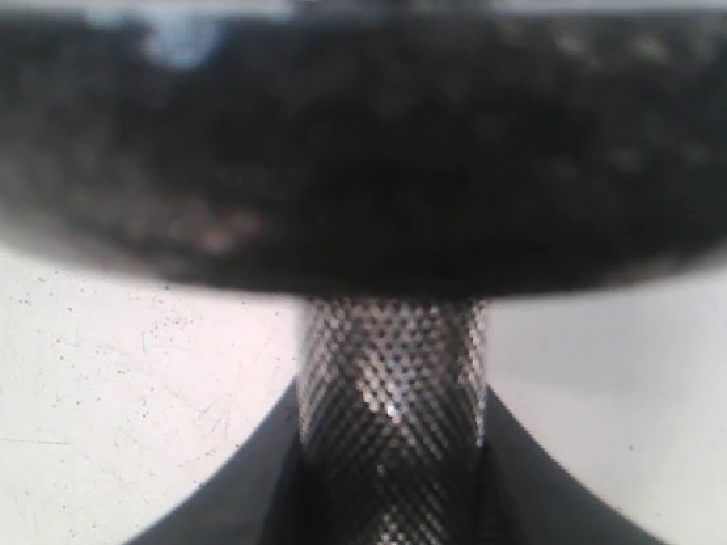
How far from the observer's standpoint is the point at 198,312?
0.177 metres

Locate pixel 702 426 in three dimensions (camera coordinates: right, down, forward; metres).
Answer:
(0.077, 0.035, 0.148)

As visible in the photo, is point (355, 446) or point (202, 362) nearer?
point (355, 446)

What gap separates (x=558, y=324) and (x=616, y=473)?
37 mm

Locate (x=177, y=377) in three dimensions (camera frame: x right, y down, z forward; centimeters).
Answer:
(-5.0, 2.8, 17.8)

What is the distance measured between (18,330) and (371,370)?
156mm

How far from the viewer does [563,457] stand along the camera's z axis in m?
0.158

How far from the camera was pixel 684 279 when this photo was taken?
0.148 meters

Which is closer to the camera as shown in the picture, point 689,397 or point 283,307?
point 689,397

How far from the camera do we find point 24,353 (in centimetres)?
19.6

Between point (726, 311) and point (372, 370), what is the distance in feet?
0.344

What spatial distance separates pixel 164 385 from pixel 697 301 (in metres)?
0.136

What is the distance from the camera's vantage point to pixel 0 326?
0.199 metres

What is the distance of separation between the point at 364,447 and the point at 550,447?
0.093 metres

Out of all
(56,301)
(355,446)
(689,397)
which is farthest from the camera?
(56,301)

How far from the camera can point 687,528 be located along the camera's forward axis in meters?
0.150

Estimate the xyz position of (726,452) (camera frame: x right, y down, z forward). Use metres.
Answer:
(0.082, 0.041, 0.147)

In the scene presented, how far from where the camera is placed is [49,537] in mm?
193

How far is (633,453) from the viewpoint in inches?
6.03

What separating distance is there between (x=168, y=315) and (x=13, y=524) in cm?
8.2

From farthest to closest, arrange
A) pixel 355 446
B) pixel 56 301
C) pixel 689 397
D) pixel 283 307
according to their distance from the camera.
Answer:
pixel 56 301
pixel 283 307
pixel 689 397
pixel 355 446

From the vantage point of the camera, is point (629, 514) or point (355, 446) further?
point (629, 514)

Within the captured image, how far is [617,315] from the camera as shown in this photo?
153mm
